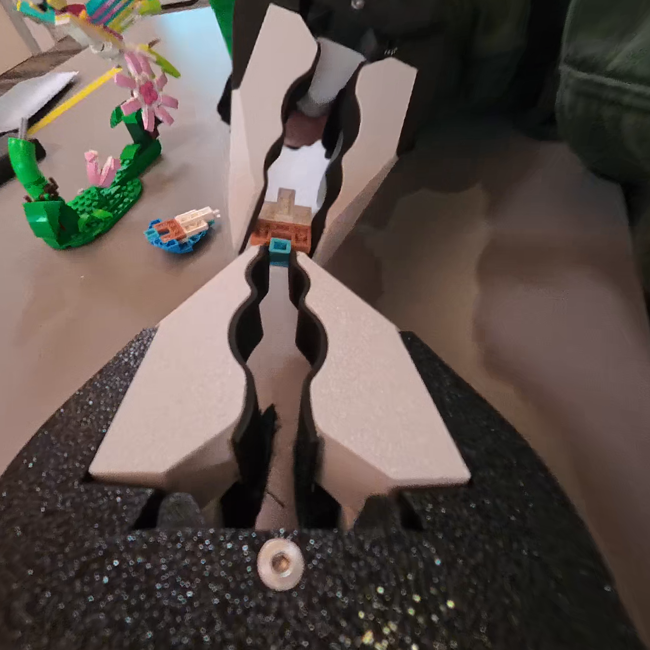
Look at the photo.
Q1. For this image, determine the depth of the spot at [10, 485]. Reply in plain English.
A1. The spot at [10, 485] appears at a camera distance of 5.8cm.

Q2. What's the distance from my viewpoint to the spot at [629, 181]? Reply in plain English.
A2. The spot at [629, 181] sits 23.6cm from the camera.

Q3. Estimate how far from the lens the spot at [505, 110] is. Reply in plain English.
A3. Along the camera's viewing axis, the spot at [505, 110] is 30.7cm out.

Q4. the depth at the spot at [577, 436]? Reply in plain English.
A4. The z-distance from the camera to the spot at [577, 436] is 16.6cm.

